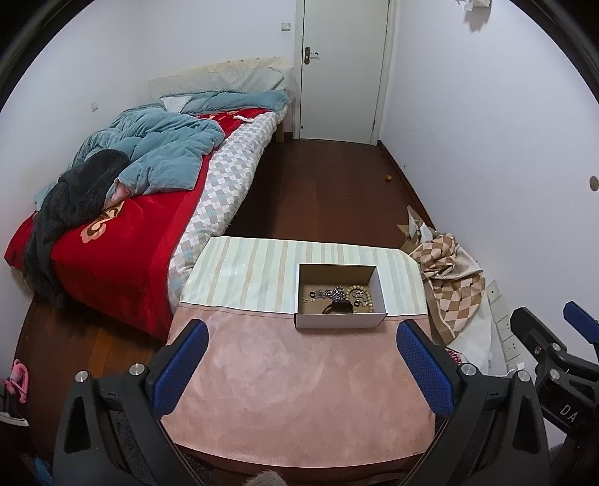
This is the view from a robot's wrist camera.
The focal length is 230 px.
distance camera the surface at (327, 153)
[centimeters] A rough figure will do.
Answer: The camera is 206 centimeters from the surface at (327, 153).
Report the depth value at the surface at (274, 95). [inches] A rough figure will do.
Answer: Depth: 63 inches.
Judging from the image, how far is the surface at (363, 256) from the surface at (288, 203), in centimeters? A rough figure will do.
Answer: Best guess: 97 centimeters.
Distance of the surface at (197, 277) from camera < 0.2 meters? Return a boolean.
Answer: False
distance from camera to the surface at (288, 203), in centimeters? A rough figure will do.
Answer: It's roughly 148 centimeters from the lens.
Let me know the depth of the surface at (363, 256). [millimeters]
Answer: Looks like 602 millimeters.
